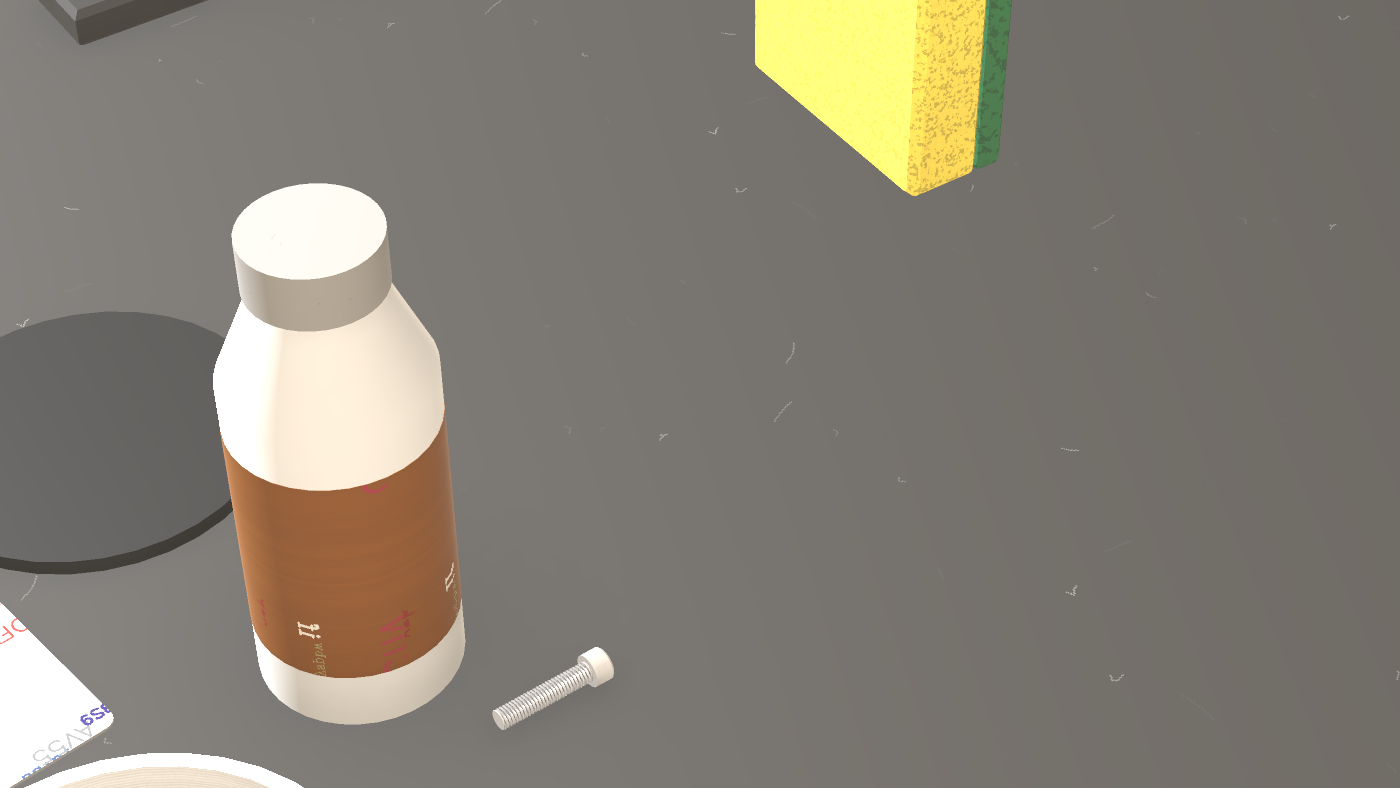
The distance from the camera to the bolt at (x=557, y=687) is 0.591 meters.
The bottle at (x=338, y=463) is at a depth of 0.540 meters.
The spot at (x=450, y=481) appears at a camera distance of 0.574 meters.
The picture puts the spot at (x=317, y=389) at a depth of 0.533 meters.
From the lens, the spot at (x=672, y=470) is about 0.650 meters away.
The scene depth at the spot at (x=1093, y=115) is 0.756 meters.
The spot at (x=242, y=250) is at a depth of 0.525 meters.
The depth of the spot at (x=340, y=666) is 0.579 meters.
